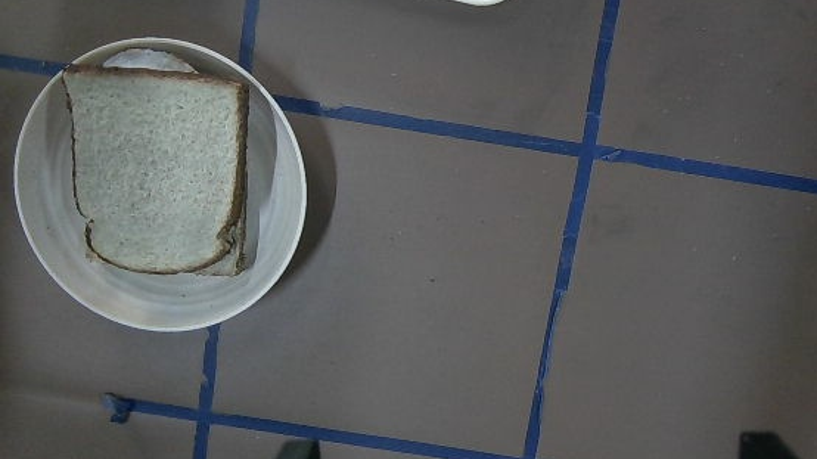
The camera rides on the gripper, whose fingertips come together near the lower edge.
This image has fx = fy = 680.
[request] In the direction the gripper is pointing, how far off is the bread at pixel x=158, y=136?
[reply] 11.5 inches
[request] How far should the end effector advance along its axis to be level with the plate at pixel x=162, y=303?
[reply] 13.1 inches
[request] Find the left/right offset of the plate at pixel x=162, y=303 relative to the tips of the gripper.
[reply] 9.4 inches left
[request] In the left-right direction, how far is the bread at pixel x=158, y=136 from the fingers?
[reply] 8.6 inches left
